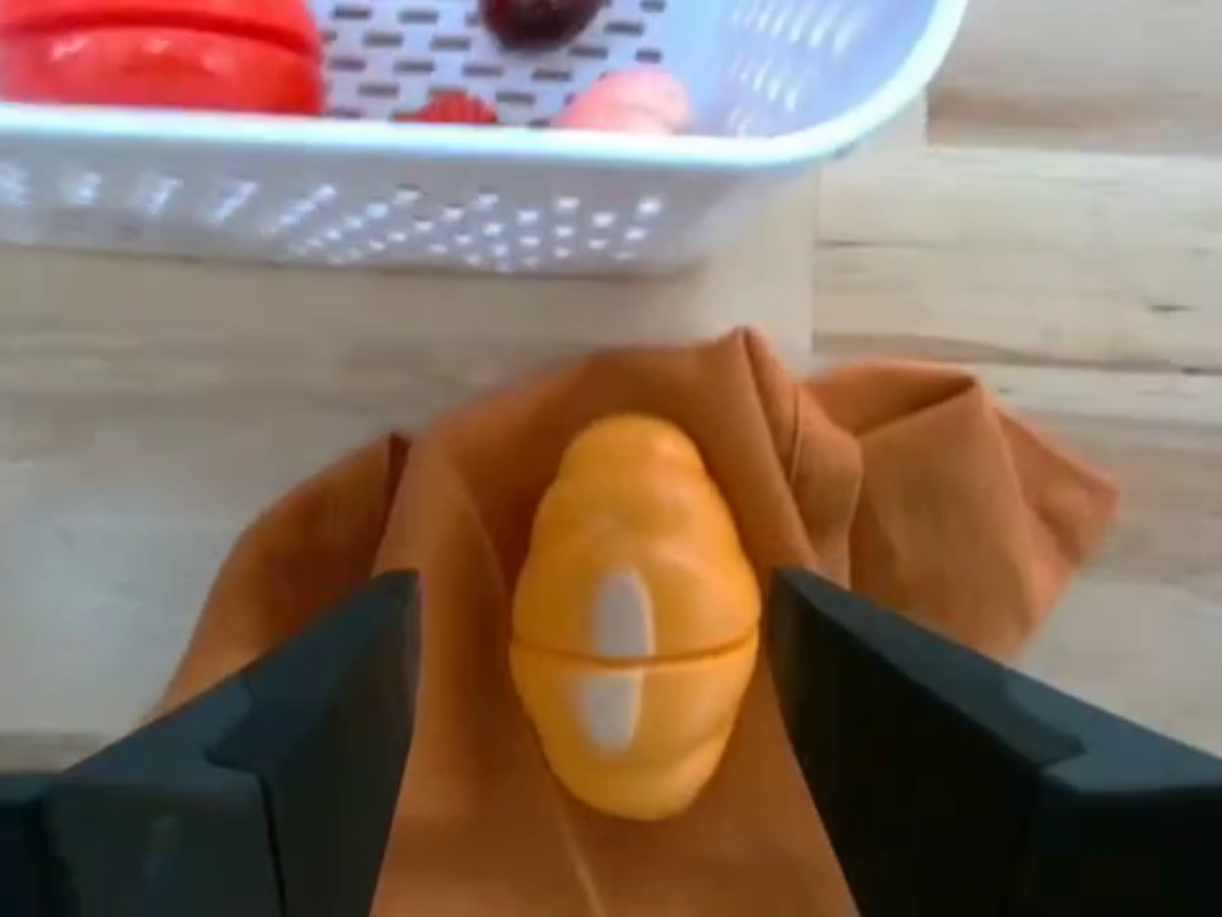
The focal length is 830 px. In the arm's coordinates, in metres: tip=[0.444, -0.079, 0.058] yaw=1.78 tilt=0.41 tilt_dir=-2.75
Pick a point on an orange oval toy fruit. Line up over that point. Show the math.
Orange oval toy fruit: pixel (637, 589)
Going straight down, the gripper lands at: (605, 580)
Gap right in the image ≈ 0.006 m
Gap up in the image ≈ -0.002 m
Image right, in the arm's axes = (cos(yaw), sin(yaw)) = (cos(1.78), sin(1.78)) = (-0.208, 0.978)
Image up, in the arm's axes = (-sin(yaw), cos(yaw)) = (-0.978, -0.208)
Move = gap right * image right + gap up * image up = 0.006 * (-0.208, 0.978) + (-0.002) * (-0.978, -0.208) = (0.001, 0.006) m
Target = tip + move = (0.444, -0.079) + (0.001, 0.006) = (0.445, -0.073) m
Distance to move = sqrt(0.001^2 + 0.006^2) = 0.006 m
Lined up to begin with (within 0.02 m)? 0.006 < 0.02, so yes
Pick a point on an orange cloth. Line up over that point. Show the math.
Orange cloth: pixel (897, 487)
Going straight down, the gripper lands at: (605, 580)
Gap right in the image ≈ 0.055 m
Gap up in the image ≈ 0.015 m
Image right, in the arm's axes = (cos(yaw), sin(yaw)) = (cos(1.78), sin(1.78)) = (-0.208, 0.978)
Image up, in the arm's axes = (-sin(yaw), cos(yaw)) = (-0.978, -0.208)
Move = gap right * image right + gap up * image up = 0.055 * (-0.208, 0.978) + 0.015 * (-0.978, -0.208) = (-0.026, 0.051) m
Target = tip + move = (0.444, -0.079) + (-0.026, 0.051) = (0.418, -0.028) m
Distance to move = sqrt((-0.026)^2 + 0.051^2) = 0.057 m
Lined up to begin with (within 0.02 m)? 0.057 >= 0.02, so no
